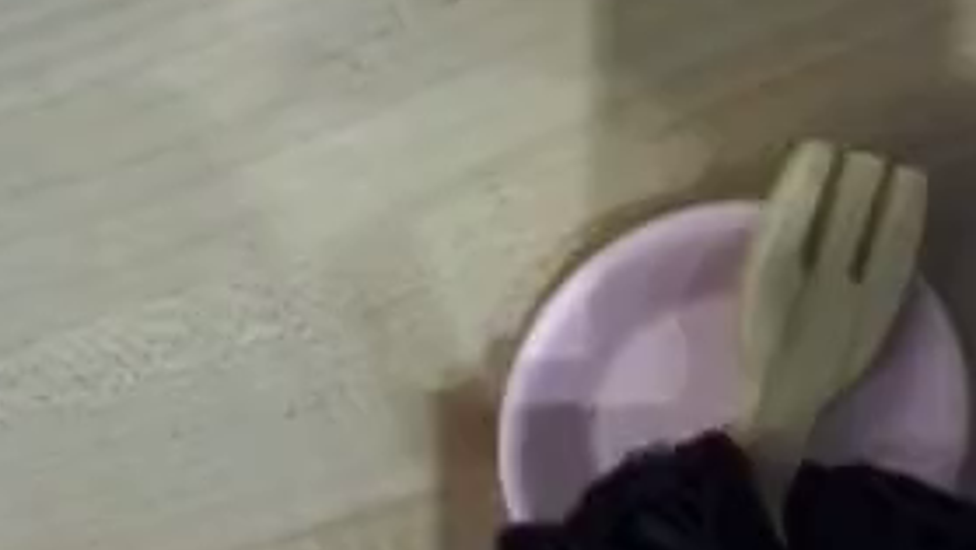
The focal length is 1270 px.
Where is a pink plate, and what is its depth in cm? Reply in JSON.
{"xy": [620, 373], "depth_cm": 21.4}
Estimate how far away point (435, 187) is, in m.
0.21
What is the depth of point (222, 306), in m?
0.21
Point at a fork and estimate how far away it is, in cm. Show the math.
Position in the image: (827, 278)
Opposite edges: (764, 464), (868, 151)
Apparent span = sqrt((868 - 764)^2 + (464 - 151)^2) = 330 px
Real span: about 5.1 cm
Distance = focal length * real span / apparent span = 1270 * 5.1 / 330 = 19.6 cm
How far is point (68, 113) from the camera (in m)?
0.20
